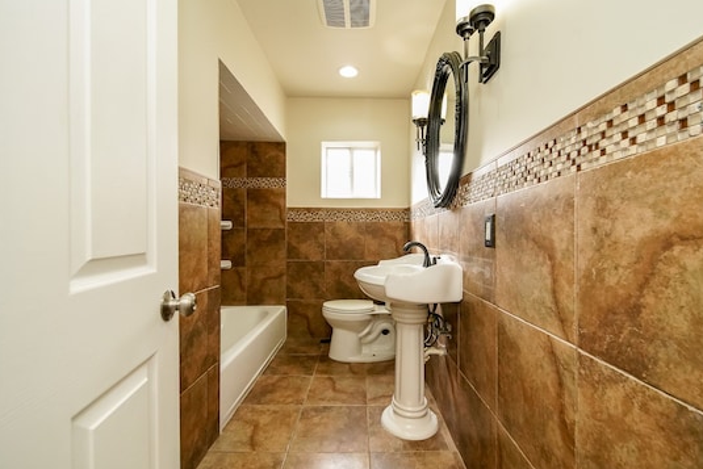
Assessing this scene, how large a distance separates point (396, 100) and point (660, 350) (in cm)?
283

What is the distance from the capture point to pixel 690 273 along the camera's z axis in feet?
1.47

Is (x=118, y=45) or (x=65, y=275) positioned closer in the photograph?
(x=65, y=275)

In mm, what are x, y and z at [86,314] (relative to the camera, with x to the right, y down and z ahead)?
(-402, 123, 525)

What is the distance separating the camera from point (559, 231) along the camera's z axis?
2.44ft

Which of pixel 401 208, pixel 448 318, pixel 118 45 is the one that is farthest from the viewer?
pixel 401 208

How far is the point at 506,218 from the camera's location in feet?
3.31

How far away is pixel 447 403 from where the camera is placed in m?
1.61

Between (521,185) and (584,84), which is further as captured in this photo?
(521,185)

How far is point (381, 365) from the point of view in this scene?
242cm

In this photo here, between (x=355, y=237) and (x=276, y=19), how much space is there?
173 centimetres

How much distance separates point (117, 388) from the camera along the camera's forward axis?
23.8 inches

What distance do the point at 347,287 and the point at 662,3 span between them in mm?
2664

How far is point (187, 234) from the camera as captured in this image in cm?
135

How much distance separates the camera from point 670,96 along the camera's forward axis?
48 cm

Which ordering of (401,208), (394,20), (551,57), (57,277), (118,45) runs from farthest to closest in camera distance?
(401,208), (394,20), (551,57), (118,45), (57,277)

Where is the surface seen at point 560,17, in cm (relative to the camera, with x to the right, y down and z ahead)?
(51, -52, 75)

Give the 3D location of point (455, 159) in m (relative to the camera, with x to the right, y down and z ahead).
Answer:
(0.48, -0.34, 1.45)

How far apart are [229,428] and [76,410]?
1.39 meters

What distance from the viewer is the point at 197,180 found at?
1443mm

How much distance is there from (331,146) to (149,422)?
2.70 m

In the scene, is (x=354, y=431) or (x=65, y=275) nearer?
(x=65, y=275)

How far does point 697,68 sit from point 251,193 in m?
2.89
